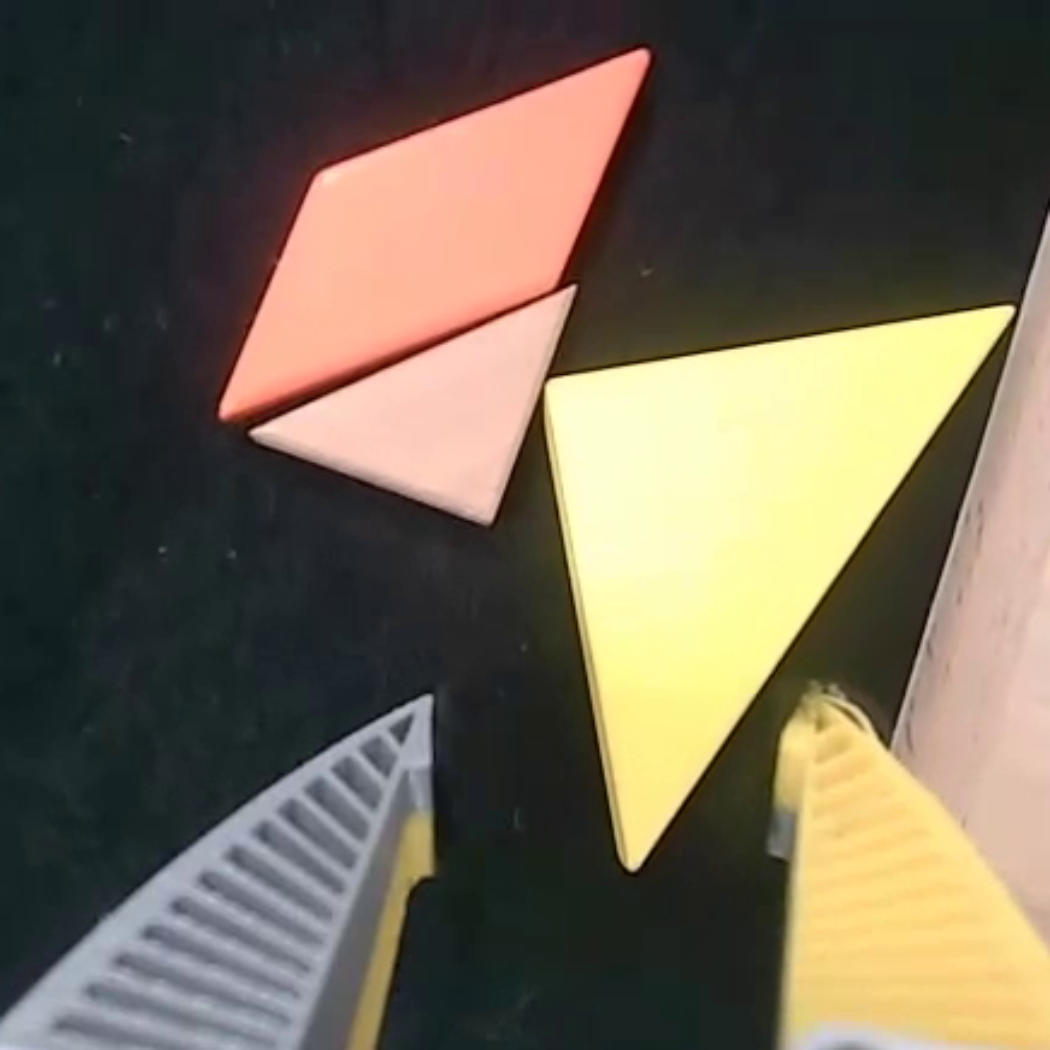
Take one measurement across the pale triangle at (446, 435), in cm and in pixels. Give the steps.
Actual size ≈ 2.4 cm
Edge pixels: (410, 356), (485, 521)
Size in pixels = √((485 − 410)² + (521 − 356)²) = 181 px
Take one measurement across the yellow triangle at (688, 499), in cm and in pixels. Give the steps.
Actual size ≈ 4.6 cm
Edge pixels: (547, 404), (824, 591)
Size in pixels = √((824 − 547)² + (591 − 404)²) = 334 px
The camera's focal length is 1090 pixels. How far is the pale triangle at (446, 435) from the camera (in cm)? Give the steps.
Distance from the camera = focal length × actual size / size in pixels = 1090 × 2.4 / 181 = 14.5 cm
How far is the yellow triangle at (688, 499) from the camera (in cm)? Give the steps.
Distance from the camera = focal length × actual size / size in pixels = 1090 × 4.6 / 334 = 15.0 cm
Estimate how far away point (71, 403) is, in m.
0.148
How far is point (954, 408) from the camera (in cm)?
15.9
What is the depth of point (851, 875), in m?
0.104
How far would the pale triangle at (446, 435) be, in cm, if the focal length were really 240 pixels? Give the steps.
Distance from the camera = focal length × actual size / size in pixels = 240 × 2.4 / 181 = 3.2 cm
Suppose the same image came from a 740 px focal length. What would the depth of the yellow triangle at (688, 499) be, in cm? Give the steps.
Distance from the camera = focal length × actual size / size in pixels = 740 × 4.6 / 334 = 10.2 cm
